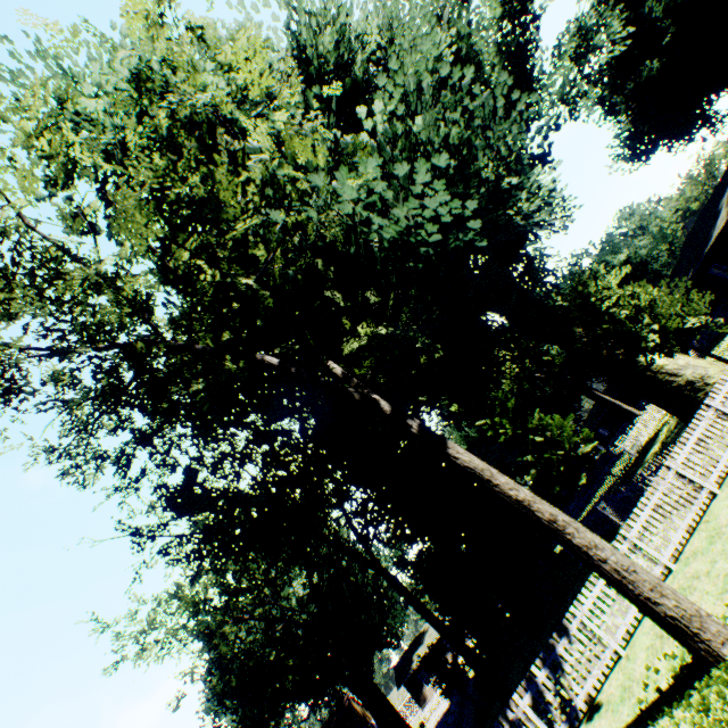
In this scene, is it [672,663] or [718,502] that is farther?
[718,502]

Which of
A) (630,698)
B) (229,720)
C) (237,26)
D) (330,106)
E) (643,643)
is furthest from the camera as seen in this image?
(229,720)

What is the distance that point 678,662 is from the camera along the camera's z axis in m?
6.56

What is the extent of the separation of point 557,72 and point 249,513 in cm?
3646

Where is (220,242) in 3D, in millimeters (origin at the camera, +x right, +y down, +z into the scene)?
(-3684, -3102, 9320)

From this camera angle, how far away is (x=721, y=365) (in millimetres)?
17062

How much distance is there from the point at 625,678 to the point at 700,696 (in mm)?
3224

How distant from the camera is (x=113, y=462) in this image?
13.3m

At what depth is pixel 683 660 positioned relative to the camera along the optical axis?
6461 millimetres

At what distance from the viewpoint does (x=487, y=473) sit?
7777 mm

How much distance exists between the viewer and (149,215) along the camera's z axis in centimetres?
741

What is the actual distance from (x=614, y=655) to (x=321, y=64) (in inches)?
1061

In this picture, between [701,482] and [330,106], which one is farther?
[330,106]

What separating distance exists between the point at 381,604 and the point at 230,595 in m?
22.0

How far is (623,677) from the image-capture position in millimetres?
7992

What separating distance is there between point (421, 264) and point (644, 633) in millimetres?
12425

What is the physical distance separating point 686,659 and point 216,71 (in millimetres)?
27593

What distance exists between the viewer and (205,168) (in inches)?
391

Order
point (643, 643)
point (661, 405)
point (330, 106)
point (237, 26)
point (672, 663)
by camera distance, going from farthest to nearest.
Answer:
point (237, 26), point (330, 106), point (661, 405), point (643, 643), point (672, 663)

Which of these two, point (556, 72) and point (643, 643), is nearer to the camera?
point (643, 643)

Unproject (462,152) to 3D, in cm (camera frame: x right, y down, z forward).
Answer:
(421, -903, 1559)

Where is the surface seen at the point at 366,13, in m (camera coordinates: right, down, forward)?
(0.15, -18.72, 19.42)

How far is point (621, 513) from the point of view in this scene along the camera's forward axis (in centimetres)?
1720
